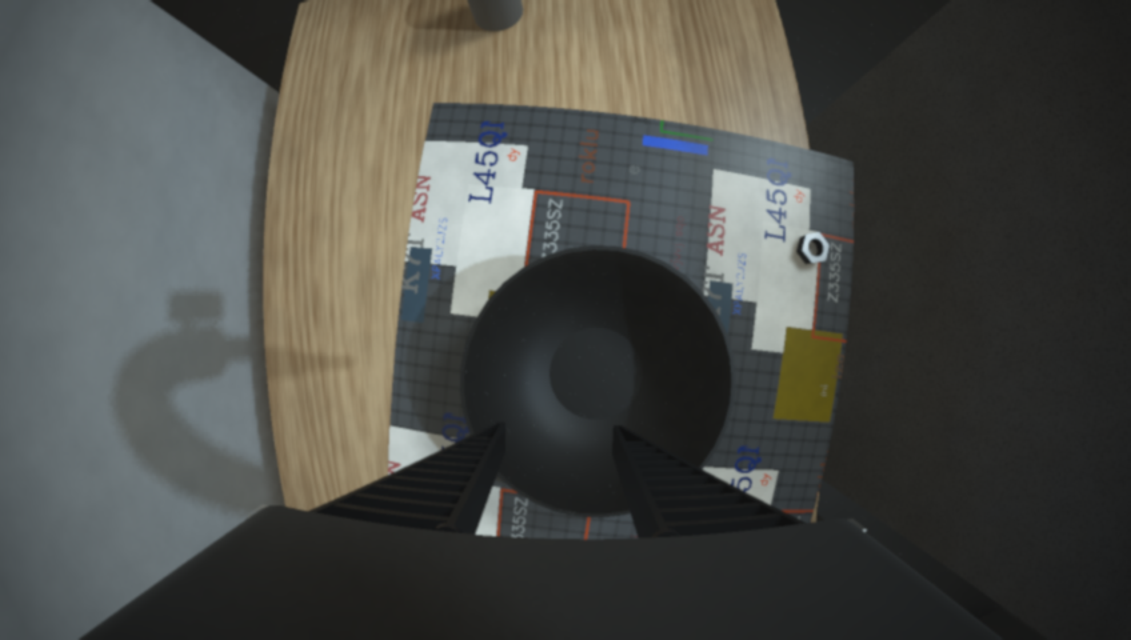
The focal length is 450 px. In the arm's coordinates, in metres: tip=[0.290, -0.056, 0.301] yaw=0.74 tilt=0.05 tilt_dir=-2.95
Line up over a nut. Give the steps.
Nut: pixel (819, 244)
Where the gripper would land: (573, 366)
Error right in the picture ≈ 0.221 m
Error up in the picture ≈ 0.114 m
Picture right, in the arm's axes = (cos(yaw), sin(yaw)) = (cos(0.74), sin(0.74)) = (0.738, 0.674)
Picture up, in the arm's axes = (-sin(yaw), cos(yaw)) = (-0.674, 0.738)
Move = error right · picture right + error up · picture up = 0.221 · (0.738, 0.674) + 0.114 · (-0.674, 0.738) = (0.086, 0.233) m
Goal = tip + move = (0.290, -0.056) + (0.086, 0.233) = (0.376, 0.177) m
Distance to move = √(0.086² + 0.233²) = 0.248 m
Already lined up (within 0.02 m)? 0.248 ≥ 0.02, so no
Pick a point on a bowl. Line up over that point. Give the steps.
Bowl: pixel (595, 372)
Where the gripper would land: (573, 366)
Error right in the picture ≈ 0.019 m
Error up in the picture ≈ -0.005 m
Picture right, in the arm's axes = (cos(yaw), sin(yaw)) = (cos(0.74), sin(0.74)) = (0.738, 0.674)
Picture up, in the arm's axes = (-sin(yaw), cos(yaw)) = (-0.674, 0.738)
Move = error right · picture right + error up · picture up = 0.019 · (0.738, 0.674) + (-0.005) · (-0.674, 0.738) = (0.017, 0.009) m
Goal = tip + move = (0.290, -0.056) + (0.017, 0.009) = (0.307, -0.047) m
Distance to move = √(0.017² + 0.009²) = 0.019 m
Already lined up (within 0.02 m)? 0.019 < 0.02, so yes
